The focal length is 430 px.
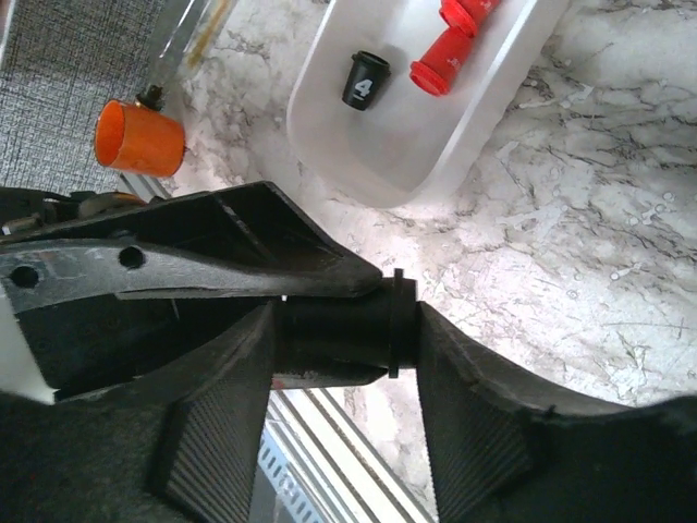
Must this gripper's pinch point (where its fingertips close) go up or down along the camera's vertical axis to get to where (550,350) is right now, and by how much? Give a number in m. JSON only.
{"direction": "down", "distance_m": 0.041}

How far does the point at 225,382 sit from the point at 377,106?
34.2cm

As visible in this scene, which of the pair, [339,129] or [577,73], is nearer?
[577,73]

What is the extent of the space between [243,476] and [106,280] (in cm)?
8.0

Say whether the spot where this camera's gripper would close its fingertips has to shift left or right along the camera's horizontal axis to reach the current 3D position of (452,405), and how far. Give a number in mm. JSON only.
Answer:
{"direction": "right", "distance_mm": 28}

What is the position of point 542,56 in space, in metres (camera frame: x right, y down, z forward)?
(0.136, -0.147, 0.300)

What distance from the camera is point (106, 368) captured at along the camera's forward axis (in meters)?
0.17

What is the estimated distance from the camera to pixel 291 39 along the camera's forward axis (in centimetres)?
46.1

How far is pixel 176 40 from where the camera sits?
22.88 inches

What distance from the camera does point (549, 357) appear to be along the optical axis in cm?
28.8

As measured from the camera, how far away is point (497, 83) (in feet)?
0.87

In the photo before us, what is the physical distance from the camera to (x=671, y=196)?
25.1cm

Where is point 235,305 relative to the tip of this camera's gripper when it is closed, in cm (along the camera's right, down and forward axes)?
(-4.6, 0.1, 4.2)

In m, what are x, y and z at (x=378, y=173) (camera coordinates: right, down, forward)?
(0.024, -0.079, 0.377)

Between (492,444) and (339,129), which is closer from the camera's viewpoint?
(492,444)

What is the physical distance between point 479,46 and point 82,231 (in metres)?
0.30

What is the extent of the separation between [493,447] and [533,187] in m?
0.27

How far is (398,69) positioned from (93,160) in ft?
1.75

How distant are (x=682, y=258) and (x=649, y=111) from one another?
0.301 ft

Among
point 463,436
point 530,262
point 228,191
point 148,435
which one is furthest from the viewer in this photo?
point 530,262

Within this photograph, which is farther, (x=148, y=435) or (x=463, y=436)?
(x=463, y=436)

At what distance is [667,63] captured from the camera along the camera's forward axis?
25.6cm

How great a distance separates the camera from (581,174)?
28.2 cm

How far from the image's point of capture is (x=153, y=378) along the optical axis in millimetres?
83

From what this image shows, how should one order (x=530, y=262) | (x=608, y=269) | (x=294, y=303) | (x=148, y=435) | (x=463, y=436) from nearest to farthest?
1. (x=148, y=435)
2. (x=463, y=436)
3. (x=294, y=303)
4. (x=608, y=269)
5. (x=530, y=262)

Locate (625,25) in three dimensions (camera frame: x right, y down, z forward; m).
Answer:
(0.175, -0.152, 0.269)

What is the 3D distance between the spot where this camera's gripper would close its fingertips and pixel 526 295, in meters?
0.20
